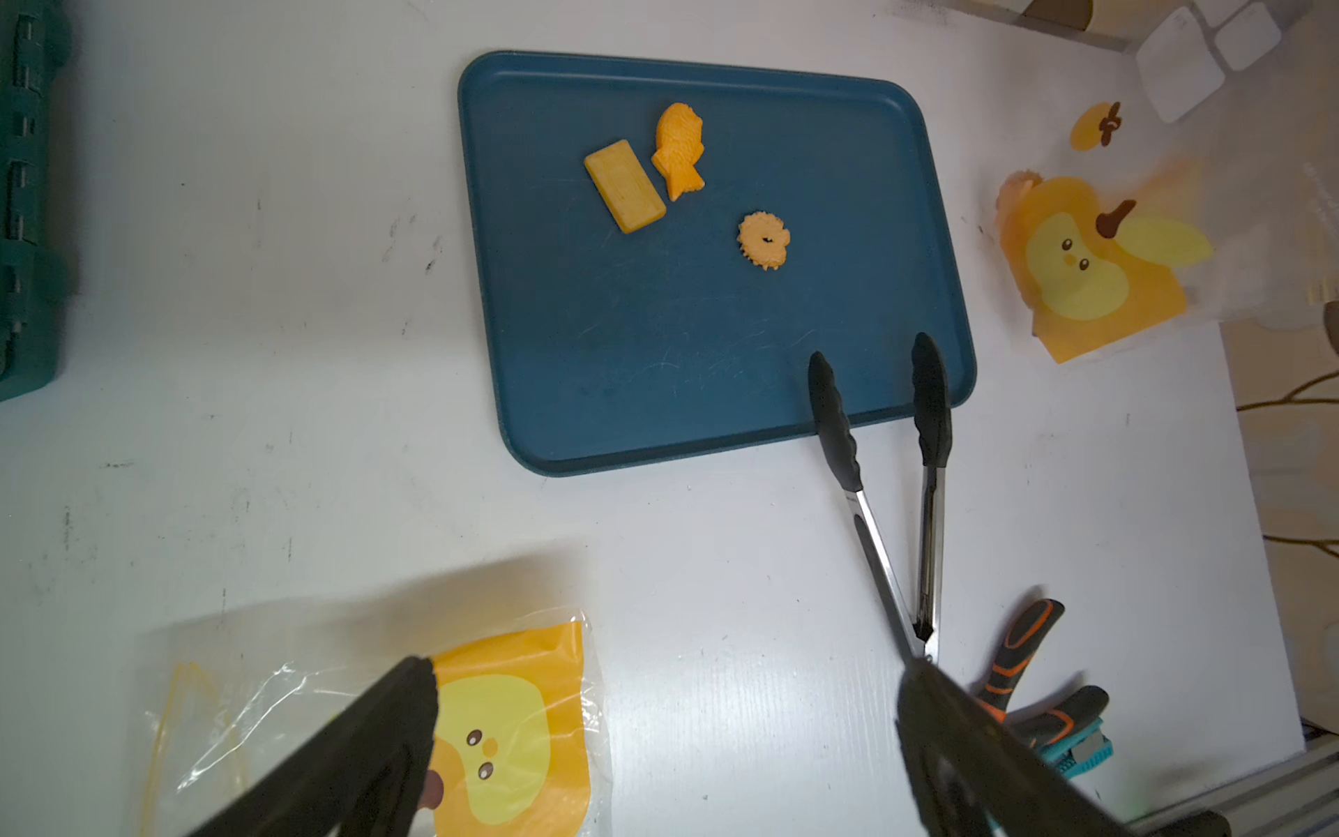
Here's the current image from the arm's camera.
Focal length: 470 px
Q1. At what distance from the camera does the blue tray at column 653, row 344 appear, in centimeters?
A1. 32.2 centimeters

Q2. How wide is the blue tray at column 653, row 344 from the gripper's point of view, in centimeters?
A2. 27.3 centimeters

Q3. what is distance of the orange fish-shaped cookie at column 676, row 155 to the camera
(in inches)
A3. 13.0 inches

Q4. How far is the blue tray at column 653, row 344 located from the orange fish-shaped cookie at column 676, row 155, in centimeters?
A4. 12.8 centimeters

